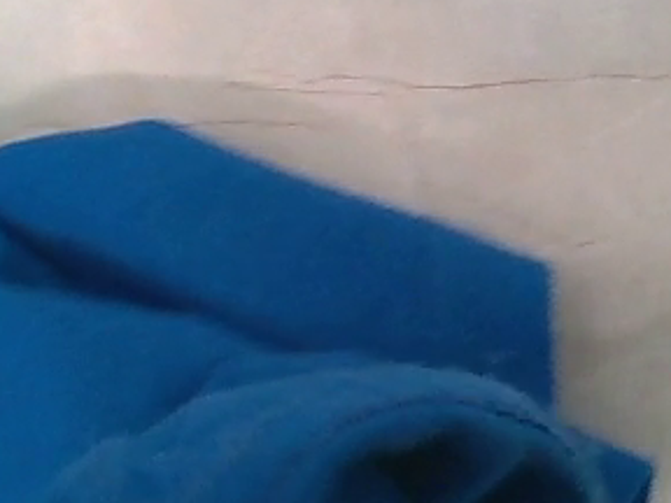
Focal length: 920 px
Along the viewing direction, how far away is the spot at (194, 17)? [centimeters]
16.4 centimeters
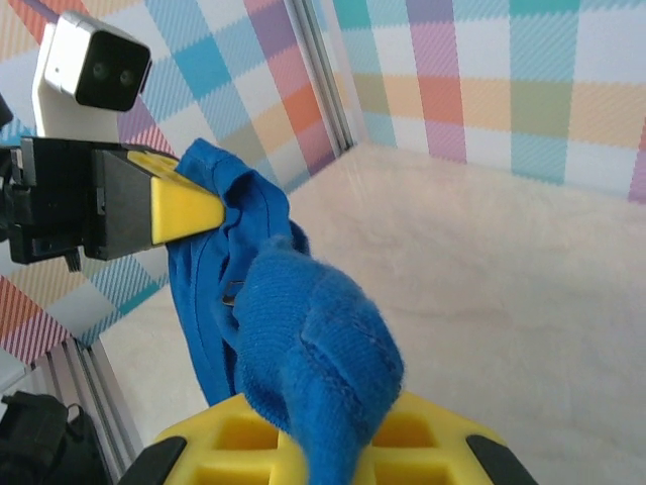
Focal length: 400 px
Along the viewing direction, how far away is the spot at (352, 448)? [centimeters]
5.2 centimeters
